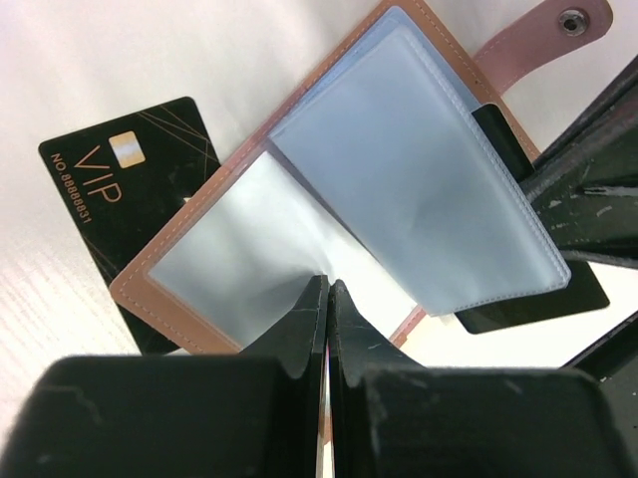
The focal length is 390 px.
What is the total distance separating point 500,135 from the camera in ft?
0.384

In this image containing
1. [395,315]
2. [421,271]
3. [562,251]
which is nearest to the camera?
[562,251]

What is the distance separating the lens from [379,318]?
16.4 cm

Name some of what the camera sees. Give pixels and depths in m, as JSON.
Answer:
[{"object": "desk", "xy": [101, 59], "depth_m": 0.129}, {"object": "open card holder", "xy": [398, 179], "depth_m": 0.127}, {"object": "VIP card", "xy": [111, 189], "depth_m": 0.135}]

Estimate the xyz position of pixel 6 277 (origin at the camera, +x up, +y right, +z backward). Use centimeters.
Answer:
(-1.3, -10.7, -13.0)

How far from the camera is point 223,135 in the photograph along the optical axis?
0.142m

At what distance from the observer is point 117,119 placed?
0.132 meters

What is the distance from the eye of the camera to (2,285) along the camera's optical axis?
13.0 cm

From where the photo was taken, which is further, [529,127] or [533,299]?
[529,127]

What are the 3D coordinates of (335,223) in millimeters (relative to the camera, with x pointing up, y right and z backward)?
(6, 4, -151)

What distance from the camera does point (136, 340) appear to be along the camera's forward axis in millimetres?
143

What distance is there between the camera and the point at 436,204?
0.126 meters

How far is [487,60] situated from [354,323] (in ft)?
0.427

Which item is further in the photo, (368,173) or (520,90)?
(520,90)

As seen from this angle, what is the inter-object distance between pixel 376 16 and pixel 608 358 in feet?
0.690

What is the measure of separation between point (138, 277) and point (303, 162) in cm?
7.1

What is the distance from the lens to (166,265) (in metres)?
0.138

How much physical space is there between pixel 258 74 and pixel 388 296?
101 millimetres
